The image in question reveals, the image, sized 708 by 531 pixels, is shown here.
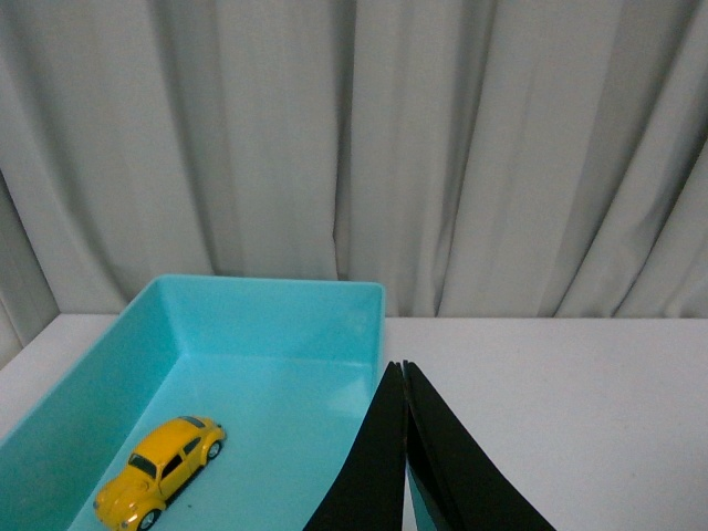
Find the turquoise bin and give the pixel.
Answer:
(276, 299)

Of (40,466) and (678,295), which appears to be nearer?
(40,466)

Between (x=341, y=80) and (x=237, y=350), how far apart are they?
11.92 inches

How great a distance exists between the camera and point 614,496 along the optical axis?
35.9cm

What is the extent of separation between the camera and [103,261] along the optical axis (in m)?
0.521

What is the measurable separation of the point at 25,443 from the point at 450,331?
0.422m

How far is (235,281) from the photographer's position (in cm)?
44.5

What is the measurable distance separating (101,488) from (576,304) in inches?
20.93

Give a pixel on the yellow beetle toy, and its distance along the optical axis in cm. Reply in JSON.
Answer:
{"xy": [163, 470], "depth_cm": 32.9}

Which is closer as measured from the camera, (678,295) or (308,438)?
(308,438)

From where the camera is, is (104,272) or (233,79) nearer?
(233,79)

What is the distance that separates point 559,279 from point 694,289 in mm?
168

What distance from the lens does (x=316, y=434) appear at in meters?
0.406

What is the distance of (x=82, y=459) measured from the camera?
343 mm

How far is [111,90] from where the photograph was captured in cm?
40.6

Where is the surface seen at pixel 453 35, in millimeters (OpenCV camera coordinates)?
(87, -207, 385)

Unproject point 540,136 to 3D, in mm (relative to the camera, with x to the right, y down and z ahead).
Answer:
(180, -130, 422)

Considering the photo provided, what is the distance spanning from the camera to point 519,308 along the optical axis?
21.69 inches

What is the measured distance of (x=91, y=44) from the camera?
397mm
